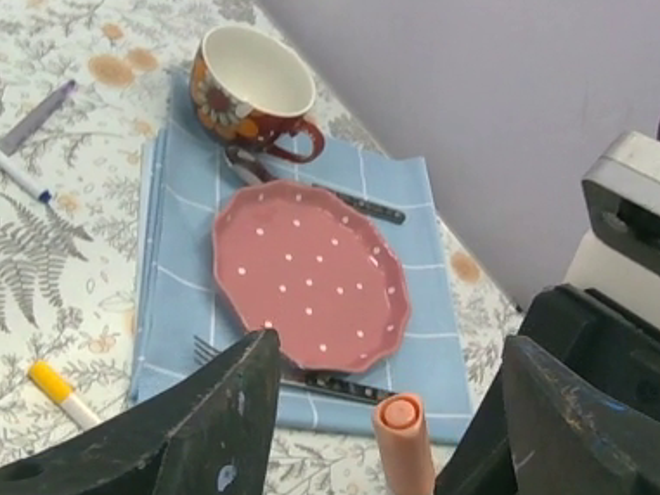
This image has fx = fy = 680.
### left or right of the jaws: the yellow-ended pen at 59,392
Pretty sure it's left.

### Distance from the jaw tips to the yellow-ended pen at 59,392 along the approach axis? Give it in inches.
I'd say 5.3 inches.

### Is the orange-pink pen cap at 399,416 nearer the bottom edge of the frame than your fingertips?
Yes.

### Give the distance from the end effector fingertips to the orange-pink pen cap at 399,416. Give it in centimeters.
Looks like 1.6 centimeters.

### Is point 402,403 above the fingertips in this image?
No.

